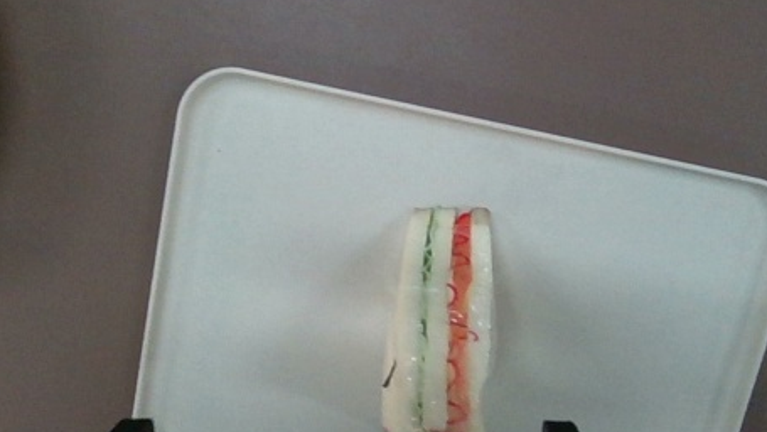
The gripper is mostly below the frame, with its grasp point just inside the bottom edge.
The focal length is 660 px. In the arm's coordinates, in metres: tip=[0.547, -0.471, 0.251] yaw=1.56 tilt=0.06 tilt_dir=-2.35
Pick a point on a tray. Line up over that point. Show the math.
Tray: at (248, 179)
Going straight down, the gripper lands at: (398, 254)
Gap right in the image ≈ -0.092 m
Gap up in the image ≈ 0.047 m
Image right, in the arm's axes = (cos(yaw), sin(yaw)) = (cos(1.56), sin(1.56)) = (0.011, 1.000)
Image up, in the arm's axes = (-sin(yaw), cos(yaw)) = (-1.000, 0.011)
Move = gap right × image right + gap up × image up = -0.092 × (0.011, 1.000) + 0.047 × (-1.000, 0.011) = (-0.048, -0.091) m
New position = tip + move = (0.547, -0.471) + (-0.048, -0.091) = (0.499, -0.562) m
Length of the move = √((-0.048)² + (-0.091)²) = 0.103 m
Already lined up (within 0.02 m)? 0.103 ≥ 0.02, so no
